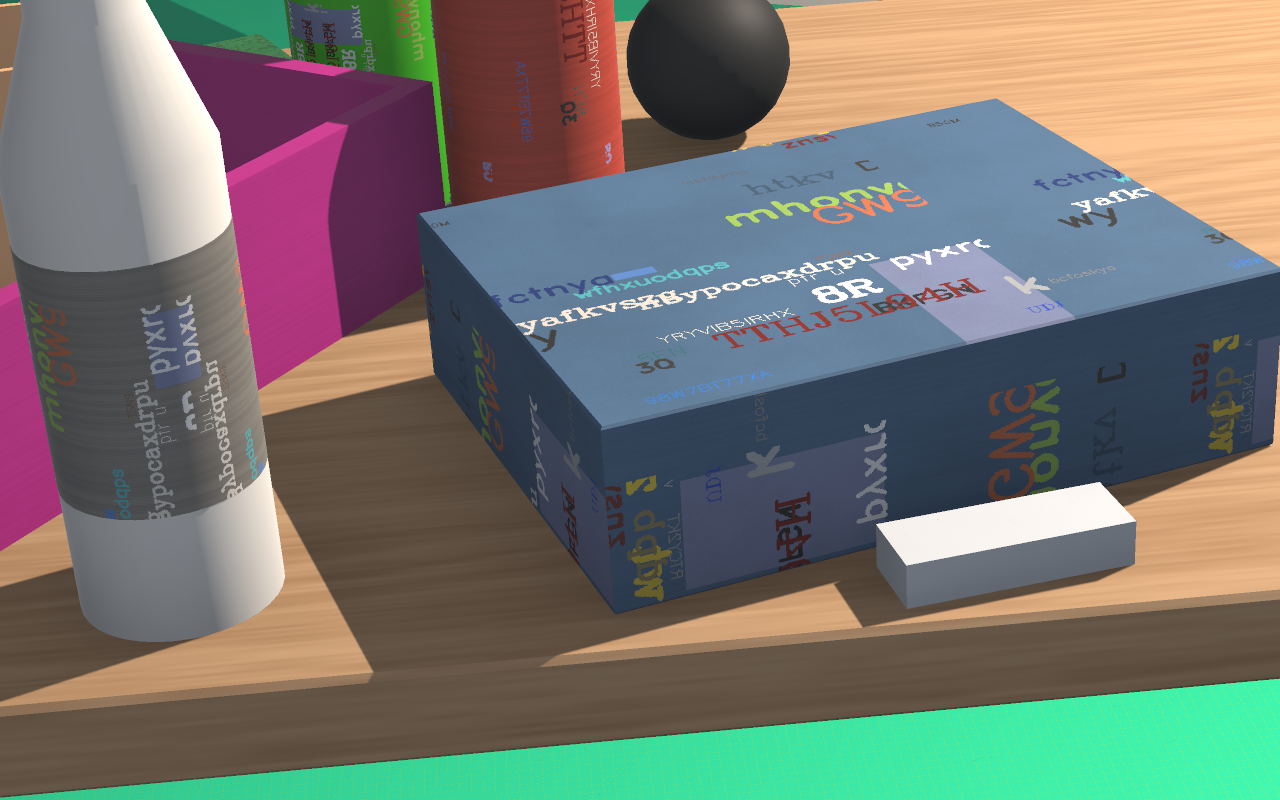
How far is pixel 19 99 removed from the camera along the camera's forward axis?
61.8cm

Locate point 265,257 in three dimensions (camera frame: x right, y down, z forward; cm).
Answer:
(-12.7, -4.8, 80.7)

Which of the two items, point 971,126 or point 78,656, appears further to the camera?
point 971,126

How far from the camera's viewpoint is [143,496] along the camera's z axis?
654mm

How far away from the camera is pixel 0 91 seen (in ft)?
2.640

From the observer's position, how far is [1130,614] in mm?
662

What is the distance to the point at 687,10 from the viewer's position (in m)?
0.969

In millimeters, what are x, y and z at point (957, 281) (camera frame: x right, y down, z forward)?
(96, -36, 717)

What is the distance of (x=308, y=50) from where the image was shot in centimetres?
91.8

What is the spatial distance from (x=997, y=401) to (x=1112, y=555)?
5.6 cm

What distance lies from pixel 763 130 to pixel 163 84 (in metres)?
0.434

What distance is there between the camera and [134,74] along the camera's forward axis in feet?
2.015

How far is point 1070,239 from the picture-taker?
0.741 meters

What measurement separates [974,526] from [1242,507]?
8.9 cm

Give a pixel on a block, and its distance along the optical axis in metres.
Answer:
(1005, 544), 0.667 metres

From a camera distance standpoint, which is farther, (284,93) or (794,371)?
(284,93)

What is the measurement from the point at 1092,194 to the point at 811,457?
0.161m

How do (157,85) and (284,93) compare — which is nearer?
(157,85)
